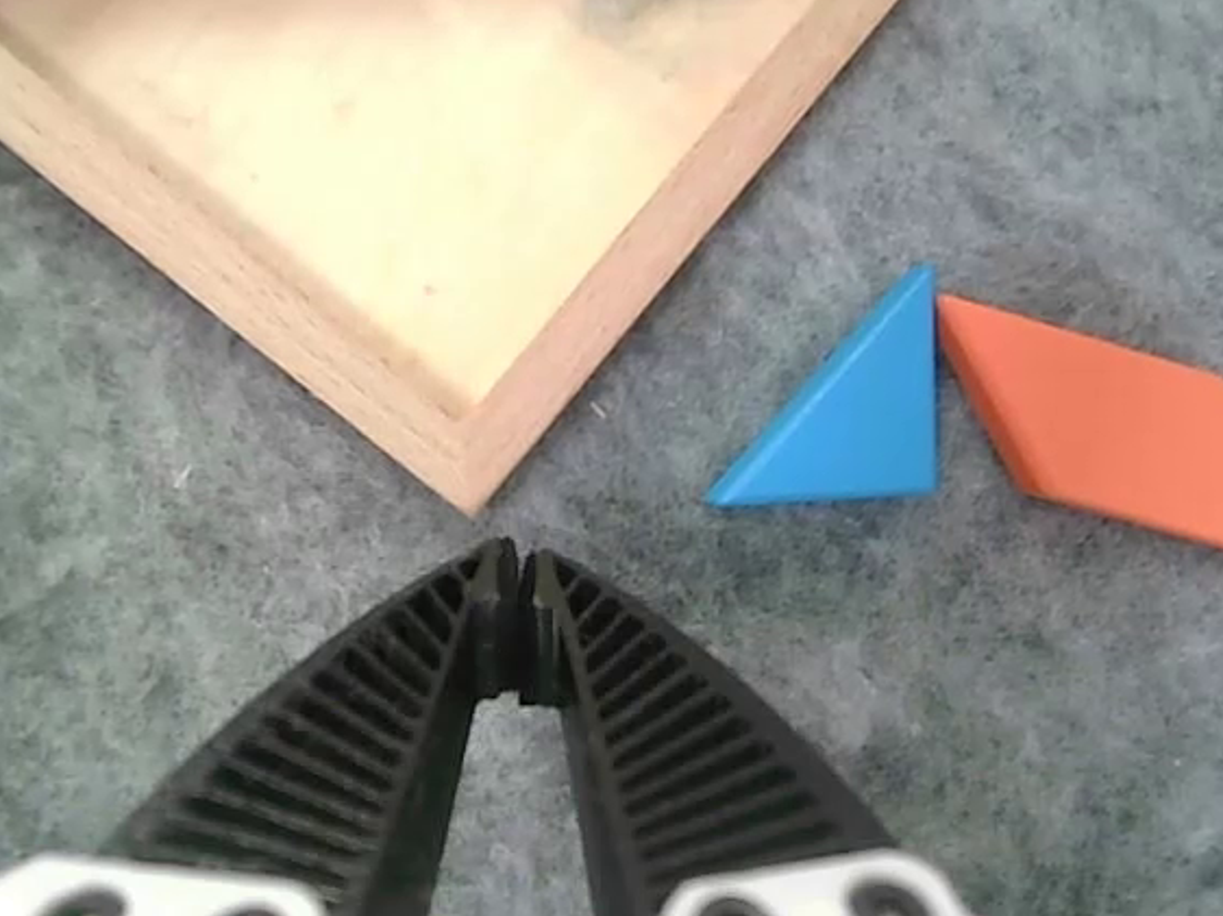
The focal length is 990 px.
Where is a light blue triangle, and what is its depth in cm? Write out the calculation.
Location: (854, 429)
Opposite edges: (812, 376), (935, 486)
Size in the image = √((935 − 812)² + (486 − 376)²) = 165 px
Physical size ≈ 2.5 cm
Distance = focal length × physical size ÷ size in the image = 990 × 2.5 ÷ 165 = 15.0 cm
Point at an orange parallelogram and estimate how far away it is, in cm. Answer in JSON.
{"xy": [1104, 429], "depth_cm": 15.2}
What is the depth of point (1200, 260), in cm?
16.4
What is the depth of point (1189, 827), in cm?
15.6
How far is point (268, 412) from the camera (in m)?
0.15
